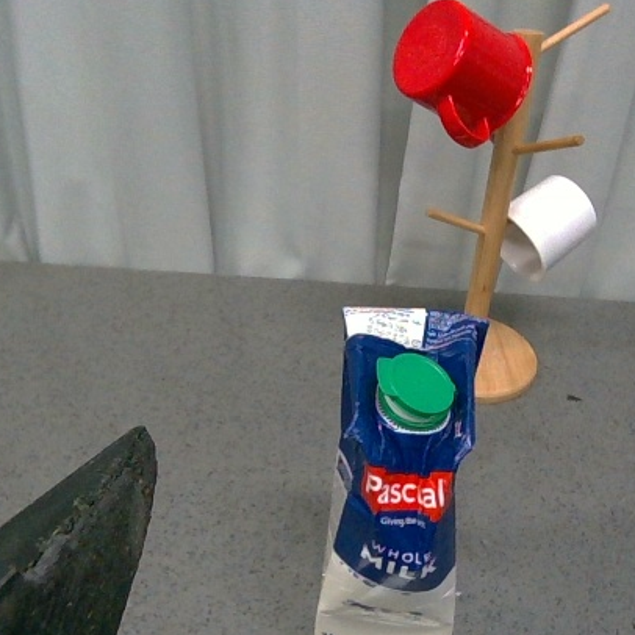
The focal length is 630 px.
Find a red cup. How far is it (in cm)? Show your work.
Position in the image: (459, 66)
Edge pixels: (411, 19), (513, 112)
Size in pixels = √((513 − 411)² + (112 − 19)²) = 138 px
Physical size ≈ 9.2 cm
Distance from the camera = focal length × physical size / size in pixels = 630 × 9.2 / 138 = 42.0 cm
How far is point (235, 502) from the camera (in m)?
0.444
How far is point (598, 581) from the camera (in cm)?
40.8
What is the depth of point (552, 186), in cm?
52.5
